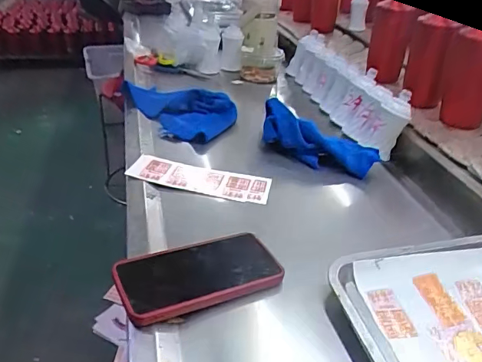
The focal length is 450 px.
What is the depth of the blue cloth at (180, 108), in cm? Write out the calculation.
Opposite edges: (132, 103), (237, 113)
Actual size parallel to the image plane ≈ 20.1 cm
Size in the image = √((237 - 132)² + (113 - 103)²) = 105 px
Depth = focal length · actual size / size in the image = 450 · 20.1 / 105 = 86.1 cm
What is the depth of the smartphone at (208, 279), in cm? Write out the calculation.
Opposite edges: (119, 298), (275, 258)
Actual size parallel to the image plane ≈ 16.7 cm
Size in the image = √((275 - 119)² + (298 - 258)²) = 161 px
Depth = focal length · actual size / size in the image = 450 · 16.7 / 161 = 46.7 cm
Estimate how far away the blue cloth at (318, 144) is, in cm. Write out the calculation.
Opposite edges: (265, 102), (378, 161)
Actual size parallel to the image plane ≈ 21.7 cm
Size in the image = √((378 - 265)² + (161 - 102)²) = 127 px
Depth = focal length · actual size / size in the image = 450 · 21.7 / 127 = 76.9 cm
